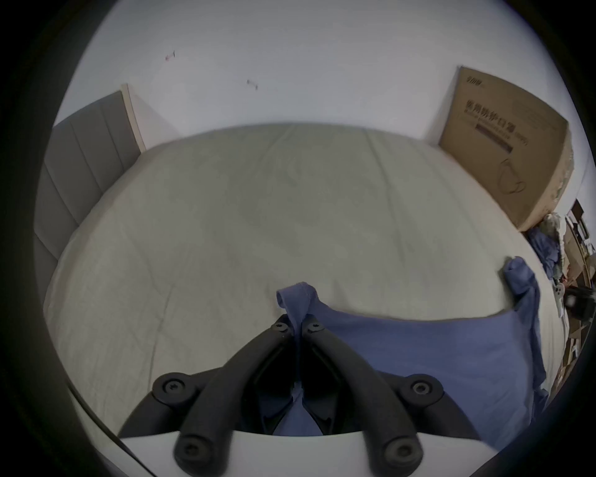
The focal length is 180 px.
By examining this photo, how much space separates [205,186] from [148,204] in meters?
0.14

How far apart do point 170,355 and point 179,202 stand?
25.6 cm

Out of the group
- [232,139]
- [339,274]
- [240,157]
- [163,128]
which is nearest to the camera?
[339,274]

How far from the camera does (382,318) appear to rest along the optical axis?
15.8cm

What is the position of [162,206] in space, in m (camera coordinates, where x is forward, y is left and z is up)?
(0.266, 0.259, 0.061)

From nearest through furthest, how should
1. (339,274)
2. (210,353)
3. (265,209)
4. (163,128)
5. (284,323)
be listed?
(284,323), (210,353), (339,274), (265,209), (163,128)

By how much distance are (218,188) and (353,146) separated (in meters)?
0.37

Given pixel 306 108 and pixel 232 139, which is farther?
pixel 306 108

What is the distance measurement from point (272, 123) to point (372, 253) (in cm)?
64.1

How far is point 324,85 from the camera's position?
19.74 inches

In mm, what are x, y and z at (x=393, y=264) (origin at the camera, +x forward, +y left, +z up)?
(200, -120, -31)

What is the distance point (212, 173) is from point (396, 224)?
366 mm

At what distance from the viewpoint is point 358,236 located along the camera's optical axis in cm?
22.6

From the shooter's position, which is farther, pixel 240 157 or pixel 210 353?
pixel 240 157

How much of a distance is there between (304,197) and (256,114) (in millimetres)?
562

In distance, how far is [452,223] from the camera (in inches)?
9.95

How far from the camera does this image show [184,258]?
19.8 cm

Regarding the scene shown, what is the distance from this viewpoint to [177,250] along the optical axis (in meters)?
0.20

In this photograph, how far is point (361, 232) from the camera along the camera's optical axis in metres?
0.23

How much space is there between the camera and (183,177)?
33.0 centimetres

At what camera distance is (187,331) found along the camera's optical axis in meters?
0.14

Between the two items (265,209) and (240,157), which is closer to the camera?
(265,209)

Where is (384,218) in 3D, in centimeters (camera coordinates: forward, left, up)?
(25.1, -13.3, 3.3)
